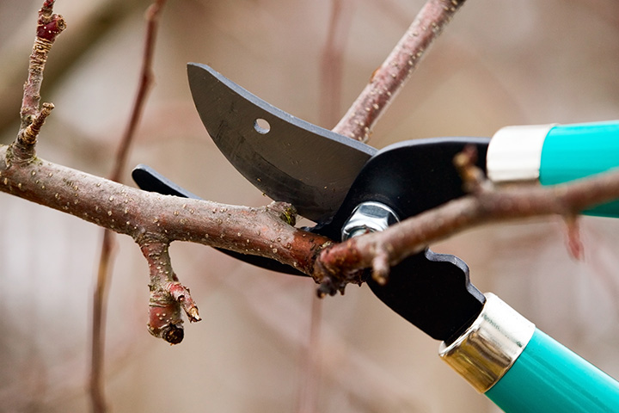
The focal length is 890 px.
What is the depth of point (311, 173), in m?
0.314
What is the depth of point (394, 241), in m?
0.238
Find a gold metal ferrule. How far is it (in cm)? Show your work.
Pixel: (488, 344)
Endpoints: (462, 375), (517, 312)
Size in pixels = sqrt((517 - 462)**2 + (375 - 312)**2) = 84 px
True size ~ 3.0 cm
Depth = focal length * true size / size in pixels = 890 * 3.0 / 84 = 31.8 cm
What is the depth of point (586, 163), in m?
0.278
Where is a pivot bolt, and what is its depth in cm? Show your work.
Pixel: (368, 219)
Endpoints: (341, 230), (393, 211)
Size in pixels = sqrt((393 - 341)**2 + (230 - 211)**2) = 55 px
True size ~ 1.8 cm
Depth = focal length * true size / size in pixels = 890 * 1.8 / 55 = 29.1 cm
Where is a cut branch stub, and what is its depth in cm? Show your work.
Pixel: (166, 294)
Endpoints: (155, 240), (177, 343)
Size in pixels = sqrt((177 - 155)**2 + (343 - 240)**2) = 105 px
True size ~ 3.7 cm
Depth = focal length * true size / size in pixels = 890 * 3.7 / 105 = 31.4 cm
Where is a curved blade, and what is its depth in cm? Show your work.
Pixel: (277, 145)
Endpoints: (189, 83), (346, 194)
Size in pixels = sqrt((346 - 189)**2 + (194 - 83)**2) = 192 px
True size ~ 6.7 cm
Depth = focal length * true size / size in pixels = 890 * 6.7 / 192 = 31.1 cm
